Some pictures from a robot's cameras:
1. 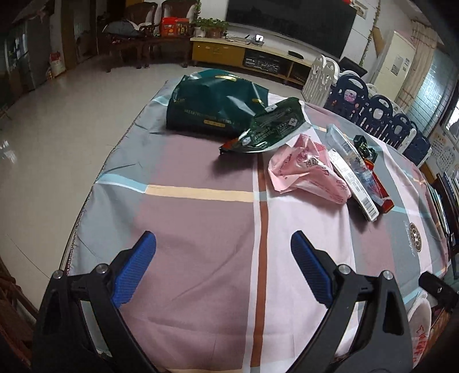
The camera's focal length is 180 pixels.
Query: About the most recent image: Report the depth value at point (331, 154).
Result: 237 mm
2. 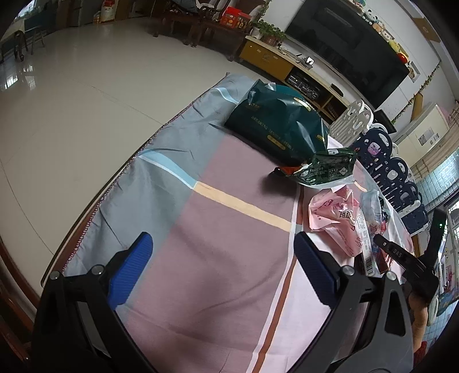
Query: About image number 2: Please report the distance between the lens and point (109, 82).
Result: 934 mm
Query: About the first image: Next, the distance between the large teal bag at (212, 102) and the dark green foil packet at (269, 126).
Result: 86 mm
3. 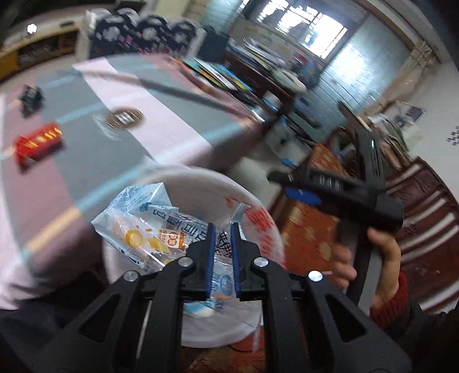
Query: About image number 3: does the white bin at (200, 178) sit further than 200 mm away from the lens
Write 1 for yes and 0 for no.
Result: 1
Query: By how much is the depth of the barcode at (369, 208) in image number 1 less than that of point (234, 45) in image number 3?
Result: 618 mm
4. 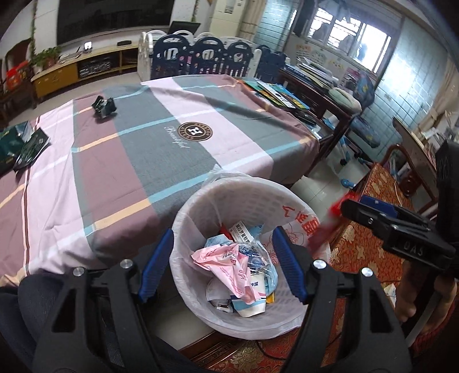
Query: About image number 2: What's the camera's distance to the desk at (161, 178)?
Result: 168 mm
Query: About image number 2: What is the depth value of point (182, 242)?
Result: 150 mm
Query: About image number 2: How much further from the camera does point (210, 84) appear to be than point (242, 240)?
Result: 1114 mm
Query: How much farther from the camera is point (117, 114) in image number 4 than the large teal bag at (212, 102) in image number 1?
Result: 161 mm
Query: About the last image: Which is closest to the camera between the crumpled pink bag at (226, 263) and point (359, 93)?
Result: The crumpled pink bag at (226, 263)
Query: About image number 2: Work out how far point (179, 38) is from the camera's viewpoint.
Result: 1788 mm
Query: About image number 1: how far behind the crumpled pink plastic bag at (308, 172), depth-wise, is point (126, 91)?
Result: 1125 mm
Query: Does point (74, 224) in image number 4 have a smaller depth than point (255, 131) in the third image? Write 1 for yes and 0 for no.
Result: 1
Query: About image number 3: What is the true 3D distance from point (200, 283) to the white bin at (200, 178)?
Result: 236 mm
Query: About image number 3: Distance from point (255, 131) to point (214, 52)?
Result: 1963 mm
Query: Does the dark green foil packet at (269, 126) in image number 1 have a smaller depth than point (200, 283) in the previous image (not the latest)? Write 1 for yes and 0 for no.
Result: 0
